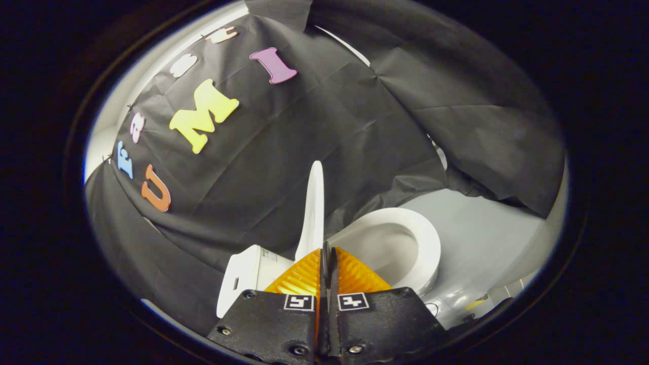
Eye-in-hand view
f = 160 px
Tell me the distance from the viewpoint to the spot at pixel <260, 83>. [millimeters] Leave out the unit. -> 646
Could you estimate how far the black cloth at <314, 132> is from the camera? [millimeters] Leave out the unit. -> 894
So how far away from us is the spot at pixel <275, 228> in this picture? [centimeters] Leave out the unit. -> 106.0
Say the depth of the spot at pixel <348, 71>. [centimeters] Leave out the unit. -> 68.1
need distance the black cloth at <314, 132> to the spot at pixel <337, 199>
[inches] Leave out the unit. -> 21.7
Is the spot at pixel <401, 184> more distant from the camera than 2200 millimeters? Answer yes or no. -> No
